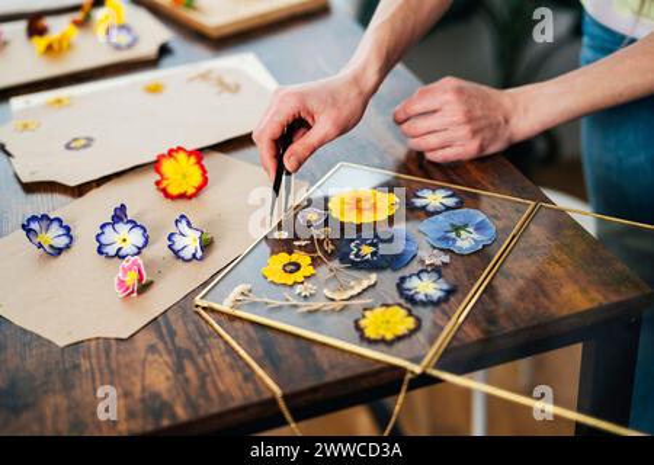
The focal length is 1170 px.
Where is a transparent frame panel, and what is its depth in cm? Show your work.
Pixel: (385, 282)
Opposite edges: (199, 305), (534, 207)
Size in the image = √((534 - 199)² + (305 - 207)²) = 349 px
Actual size ≈ 27.9 cm
Depth = focal length · actual size / size in the image = 1170 · 27.9 / 349 = 93.5 cm
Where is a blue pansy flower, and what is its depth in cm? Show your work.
Pixel: (459, 230)
Opposite edges: (420, 230), (496, 231)
Size in the image = √((496 - 420)² + (231 - 230)²) = 76 px
Actual size ≈ 6.3 cm
Depth = focal length · actual size / size in the image = 1170 · 6.3 / 76 = 97.0 cm
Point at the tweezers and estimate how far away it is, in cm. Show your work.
Pixel: (284, 172)
Opposite edges: (271, 225), (295, 119)
Size in the image = √((295 - 271)² + (225 - 119)²) = 109 px
Actual size ≈ 9.9 cm
Depth = focal length · actual size / size in the image = 1170 · 9.9 / 109 = 106.3 cm
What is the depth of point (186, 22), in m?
1.45
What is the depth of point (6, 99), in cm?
128.6
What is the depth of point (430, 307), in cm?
91.1
